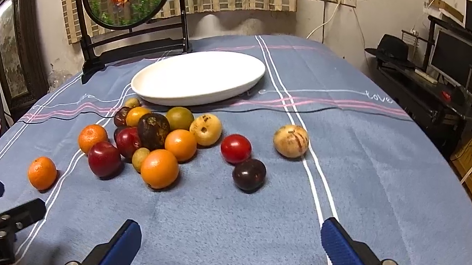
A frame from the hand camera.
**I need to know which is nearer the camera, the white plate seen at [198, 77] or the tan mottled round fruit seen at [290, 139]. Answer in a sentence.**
Of the white plate seen at [198, 77] and the tan mottled round fruit seen at [290, 139], the camera is closer to the tan mottled round fruit.

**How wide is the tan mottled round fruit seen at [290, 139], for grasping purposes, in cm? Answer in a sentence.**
Measured across, the tan mottled round fruit seen at [290, 139] comes to 4 centimeters.

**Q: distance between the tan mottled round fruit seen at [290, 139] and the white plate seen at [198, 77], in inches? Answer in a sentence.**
The white plate seen at [198, 77] lies at a distance from the tan mottled round fruit seen at [290, 139] of about 11 inches.

